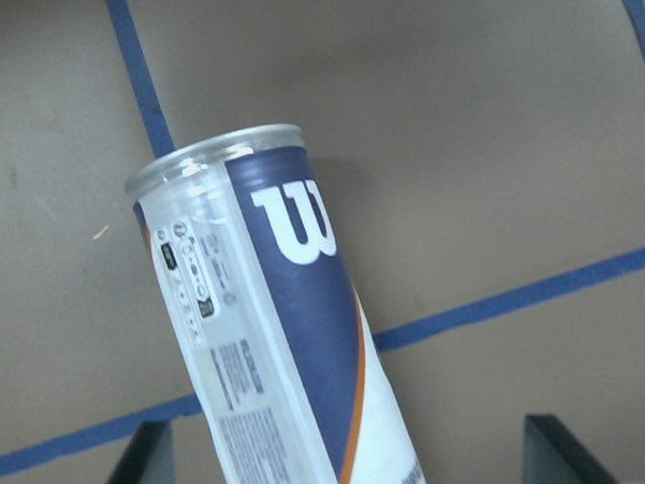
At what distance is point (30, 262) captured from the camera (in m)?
0.275

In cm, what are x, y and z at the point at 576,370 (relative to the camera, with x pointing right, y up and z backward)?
(12.2, -6.2, -28.3)

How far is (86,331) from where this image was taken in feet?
0.900

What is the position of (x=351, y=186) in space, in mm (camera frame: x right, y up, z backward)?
(14, 27, -282)

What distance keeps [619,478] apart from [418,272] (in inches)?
5.35

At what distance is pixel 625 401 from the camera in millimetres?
283

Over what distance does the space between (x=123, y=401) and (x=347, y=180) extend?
15.1 centimetres

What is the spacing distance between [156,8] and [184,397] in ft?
0.632

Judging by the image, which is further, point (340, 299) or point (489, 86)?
point (489, 86)

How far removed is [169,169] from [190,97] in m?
0.088

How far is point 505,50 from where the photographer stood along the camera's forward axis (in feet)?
0.944

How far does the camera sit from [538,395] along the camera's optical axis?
0.924 ft

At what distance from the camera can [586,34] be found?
11.41 inches

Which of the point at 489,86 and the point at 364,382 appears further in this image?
the point at 489,86

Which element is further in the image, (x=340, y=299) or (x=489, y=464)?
(x=489, y=464)

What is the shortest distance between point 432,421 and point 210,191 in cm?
15.7

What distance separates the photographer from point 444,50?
287 millimetres

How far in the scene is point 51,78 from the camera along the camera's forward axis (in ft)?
0.915

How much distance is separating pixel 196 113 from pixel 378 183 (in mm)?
96

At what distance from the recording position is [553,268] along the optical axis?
285 mm

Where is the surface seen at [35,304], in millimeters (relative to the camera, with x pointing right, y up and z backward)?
(-139, -30, -274)
